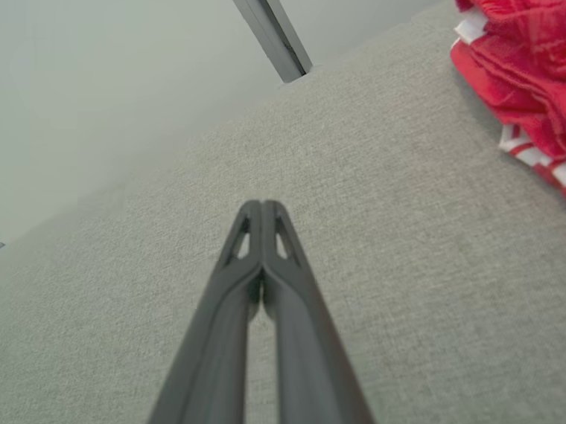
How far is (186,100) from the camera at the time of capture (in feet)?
2.269

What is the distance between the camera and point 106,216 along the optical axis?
1.245 ft

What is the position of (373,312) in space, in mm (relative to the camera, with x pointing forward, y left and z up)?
(160, -38, -43)

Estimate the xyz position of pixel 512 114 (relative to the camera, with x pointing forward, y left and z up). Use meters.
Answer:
(0.163, -0.102, 0.044)

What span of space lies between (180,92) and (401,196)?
59.6cm

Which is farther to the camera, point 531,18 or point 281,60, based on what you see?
point 281,60

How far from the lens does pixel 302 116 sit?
0.303 meters

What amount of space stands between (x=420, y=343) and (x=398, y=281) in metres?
0.028

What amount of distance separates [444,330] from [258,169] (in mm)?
176

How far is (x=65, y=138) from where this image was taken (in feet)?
2.473

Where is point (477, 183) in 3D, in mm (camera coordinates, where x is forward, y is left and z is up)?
(175, -92, 14)

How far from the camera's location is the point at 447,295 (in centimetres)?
15.0

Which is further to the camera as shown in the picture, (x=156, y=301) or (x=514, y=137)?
(x=156, y=301)

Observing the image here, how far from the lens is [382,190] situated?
0.201 m

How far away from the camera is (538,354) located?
0.125 meters

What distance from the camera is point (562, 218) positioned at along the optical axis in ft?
0.479

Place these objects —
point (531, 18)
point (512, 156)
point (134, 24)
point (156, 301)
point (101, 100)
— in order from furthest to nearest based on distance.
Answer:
point (101, 100) > point (134, 24) > point (156, 301) > point (512, 156) > point (531, 18)

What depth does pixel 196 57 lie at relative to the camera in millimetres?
635

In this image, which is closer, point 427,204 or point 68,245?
point 427,204

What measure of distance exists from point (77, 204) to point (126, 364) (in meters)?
0.346

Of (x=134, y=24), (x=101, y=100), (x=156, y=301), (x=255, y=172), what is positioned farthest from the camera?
(x=101, y=100)

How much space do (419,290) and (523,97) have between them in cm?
9.4

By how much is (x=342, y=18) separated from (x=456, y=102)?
0.454 metres
